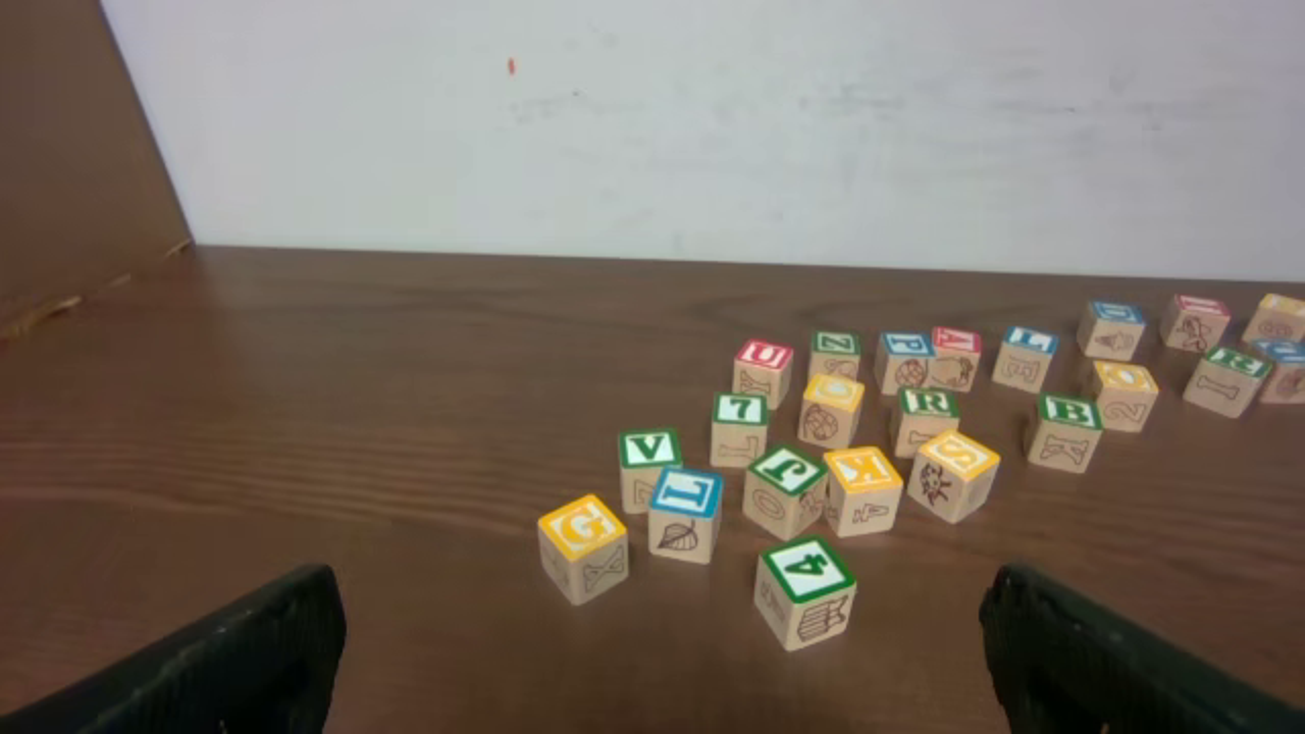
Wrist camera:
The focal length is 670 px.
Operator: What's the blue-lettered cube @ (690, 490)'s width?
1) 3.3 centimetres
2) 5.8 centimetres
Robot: 1
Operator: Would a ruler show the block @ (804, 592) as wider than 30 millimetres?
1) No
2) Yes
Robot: 2
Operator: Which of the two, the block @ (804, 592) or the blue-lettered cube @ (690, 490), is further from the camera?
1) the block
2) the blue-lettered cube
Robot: 2
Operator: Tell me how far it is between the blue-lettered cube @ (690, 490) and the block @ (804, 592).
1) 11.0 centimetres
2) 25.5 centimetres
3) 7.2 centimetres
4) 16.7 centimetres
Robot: 3
